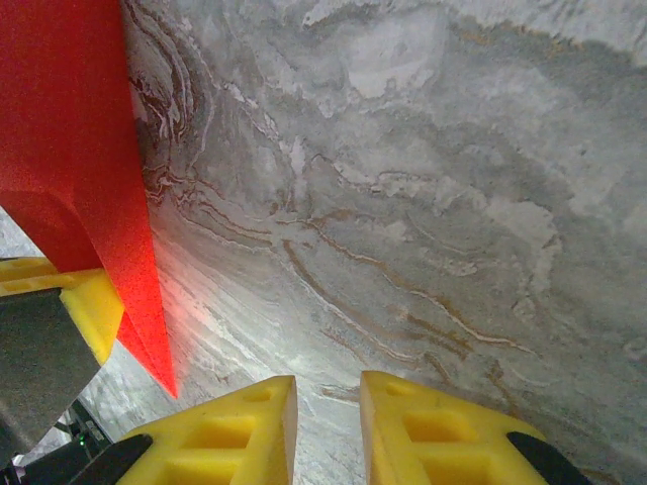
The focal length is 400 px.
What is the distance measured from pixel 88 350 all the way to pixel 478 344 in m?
0.140

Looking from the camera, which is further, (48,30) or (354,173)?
(48,30)

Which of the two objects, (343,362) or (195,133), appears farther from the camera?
(195,133)

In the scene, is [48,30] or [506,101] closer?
[506,101]

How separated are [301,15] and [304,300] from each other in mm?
79

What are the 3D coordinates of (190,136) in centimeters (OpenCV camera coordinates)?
(-5.0, -3.9, 14.6)

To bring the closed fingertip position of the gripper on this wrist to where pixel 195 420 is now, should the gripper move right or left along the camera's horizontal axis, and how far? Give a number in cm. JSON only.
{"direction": "left", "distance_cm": 2.4}

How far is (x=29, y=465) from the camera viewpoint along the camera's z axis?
389 millimetres

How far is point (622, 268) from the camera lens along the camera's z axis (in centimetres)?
6.4

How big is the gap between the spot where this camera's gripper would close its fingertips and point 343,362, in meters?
0.025

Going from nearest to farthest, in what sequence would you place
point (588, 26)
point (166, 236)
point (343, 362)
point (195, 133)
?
1. point (588, 26)
2. point (343, 362)
3. point (195, 133)
4. point (166, 236)

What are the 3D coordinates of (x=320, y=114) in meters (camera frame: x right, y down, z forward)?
(-0.001, -0.033, 0.100)

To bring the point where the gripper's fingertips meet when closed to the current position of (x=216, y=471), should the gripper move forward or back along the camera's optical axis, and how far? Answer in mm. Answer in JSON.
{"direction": "back", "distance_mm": 34}

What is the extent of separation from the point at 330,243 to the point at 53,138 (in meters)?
0.127

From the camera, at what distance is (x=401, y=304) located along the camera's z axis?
0.097 metres

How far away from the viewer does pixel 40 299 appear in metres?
0.134

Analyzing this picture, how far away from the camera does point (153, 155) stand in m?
0.171

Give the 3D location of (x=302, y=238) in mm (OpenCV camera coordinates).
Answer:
(-6, -1, 116)

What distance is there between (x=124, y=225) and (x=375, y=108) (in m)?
0.138

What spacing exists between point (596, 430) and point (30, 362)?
6.42 inches

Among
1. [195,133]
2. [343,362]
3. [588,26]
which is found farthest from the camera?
[195,133]

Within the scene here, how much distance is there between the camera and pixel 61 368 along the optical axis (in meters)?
0.142

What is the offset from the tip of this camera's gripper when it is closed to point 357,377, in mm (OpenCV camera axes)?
(8, 4, 22)

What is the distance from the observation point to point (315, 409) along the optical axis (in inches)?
5.26

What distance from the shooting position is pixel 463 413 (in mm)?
70

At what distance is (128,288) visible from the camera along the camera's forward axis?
0.600ft

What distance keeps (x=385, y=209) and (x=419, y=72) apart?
0.031 meters
